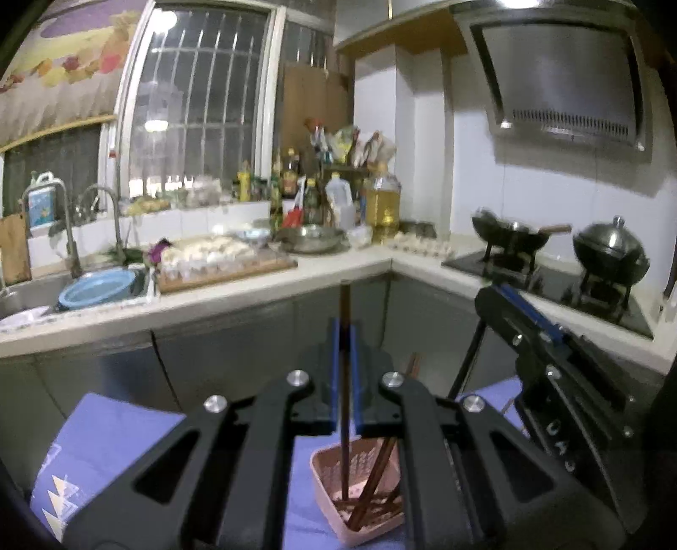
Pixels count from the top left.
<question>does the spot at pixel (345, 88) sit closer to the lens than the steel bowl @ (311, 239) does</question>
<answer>no</answer>
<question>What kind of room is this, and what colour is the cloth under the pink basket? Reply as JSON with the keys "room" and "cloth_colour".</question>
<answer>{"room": "kitchen", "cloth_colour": "purple-blue"}</answer>
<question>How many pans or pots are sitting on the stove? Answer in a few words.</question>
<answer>Two of them</answer>
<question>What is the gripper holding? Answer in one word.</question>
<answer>Chopstick</answer>
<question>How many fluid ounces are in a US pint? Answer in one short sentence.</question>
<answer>A US pint has 16 US fluid ounces.</answer>
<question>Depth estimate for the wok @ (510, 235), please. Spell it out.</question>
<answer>sixty-seven centimetres</answer>
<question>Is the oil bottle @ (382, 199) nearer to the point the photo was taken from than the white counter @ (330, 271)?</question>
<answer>no</answer>
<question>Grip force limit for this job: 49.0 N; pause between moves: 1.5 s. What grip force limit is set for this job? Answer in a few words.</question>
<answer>49.0 N</answer>
